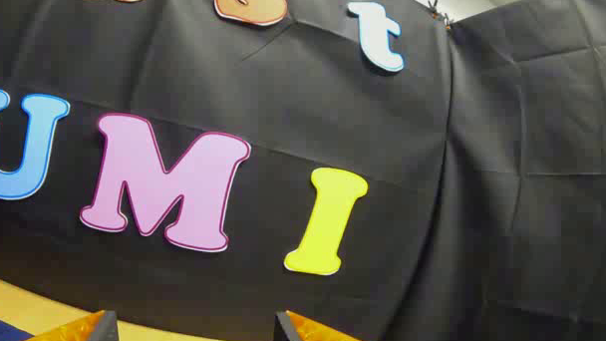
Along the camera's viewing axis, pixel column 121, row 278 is 65 cm out.
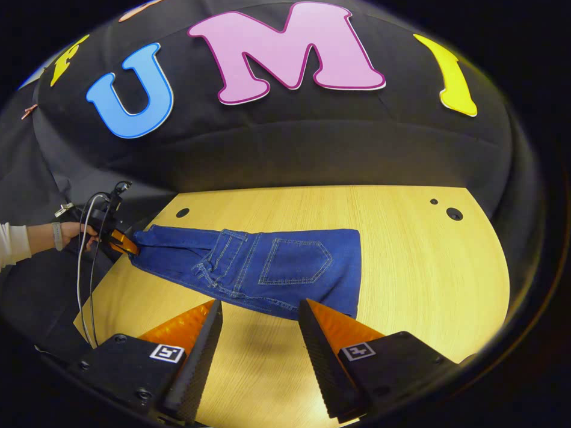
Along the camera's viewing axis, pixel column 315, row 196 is 57 cm out.
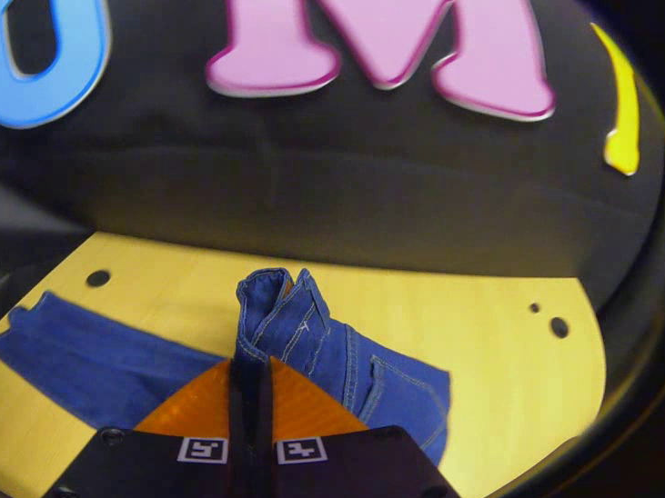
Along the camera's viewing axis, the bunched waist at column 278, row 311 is 18 cm out.
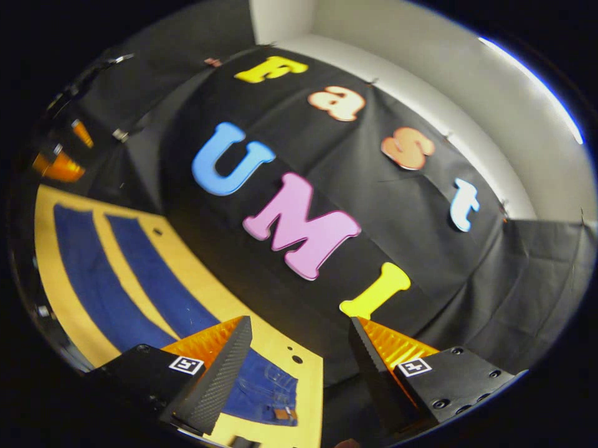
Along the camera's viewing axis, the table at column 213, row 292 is 73 cm out.
